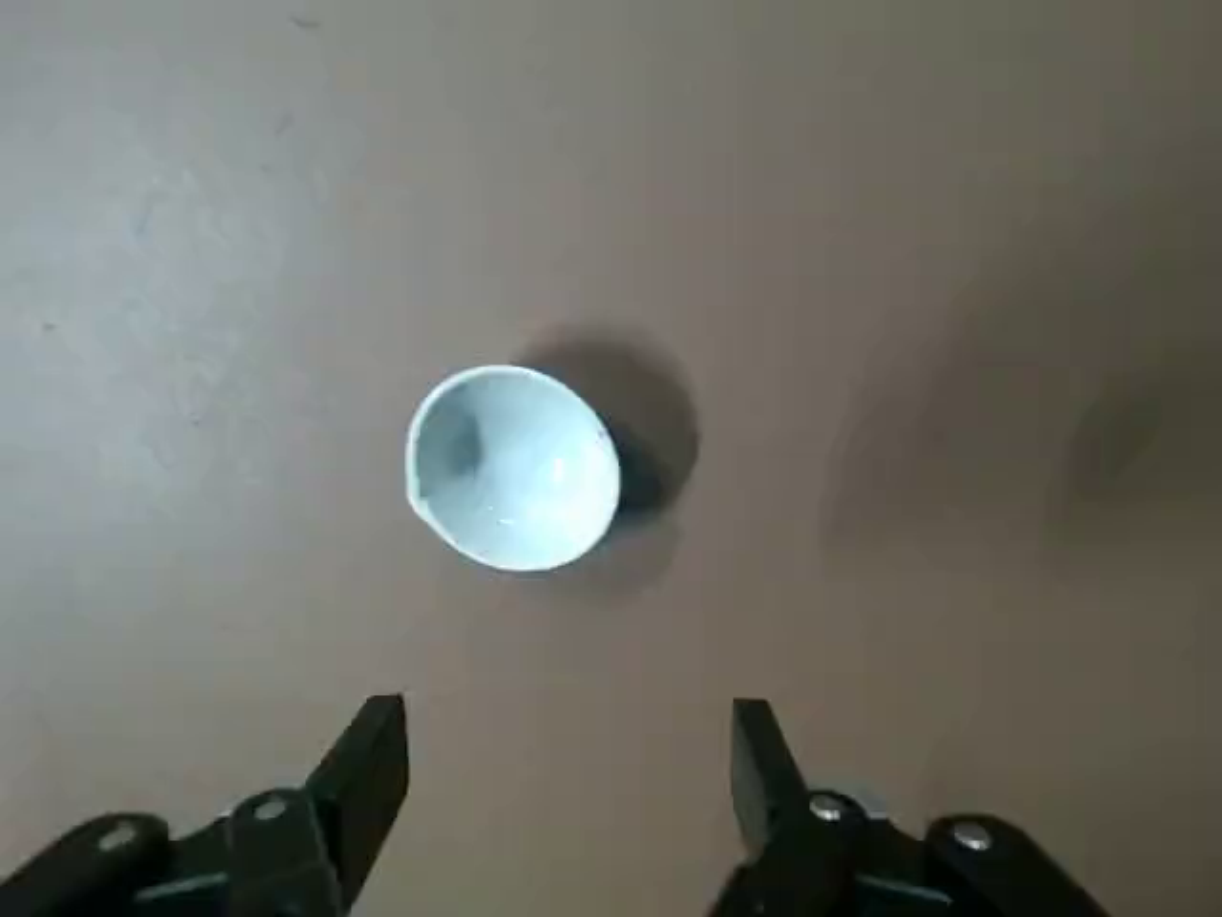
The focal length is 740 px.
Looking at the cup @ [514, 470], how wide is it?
6.6 cm.
